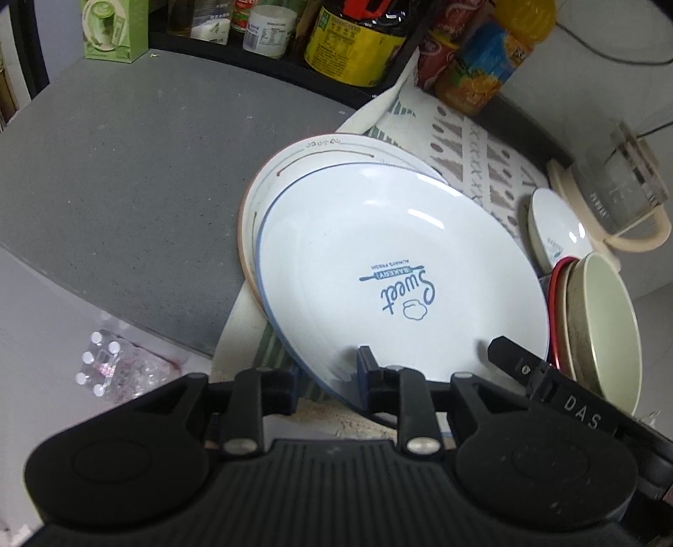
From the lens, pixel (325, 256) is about 20.2 cm away.
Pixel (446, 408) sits 9.3 cm from the camera.
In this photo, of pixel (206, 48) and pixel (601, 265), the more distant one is pixel (206, 48).
